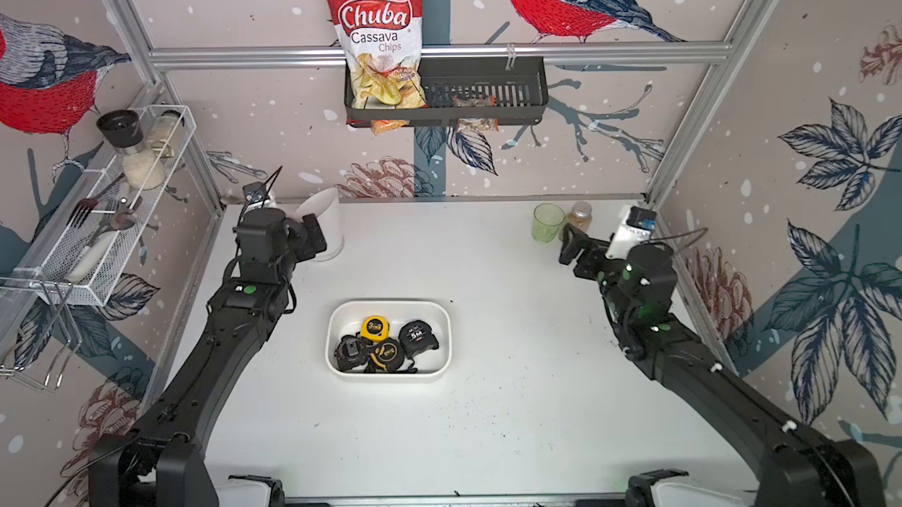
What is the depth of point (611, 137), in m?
1.176
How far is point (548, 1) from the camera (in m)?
0.910
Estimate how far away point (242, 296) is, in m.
0.589
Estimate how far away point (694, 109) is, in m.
1.055
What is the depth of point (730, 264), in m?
0.987
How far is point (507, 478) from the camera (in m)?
0.824
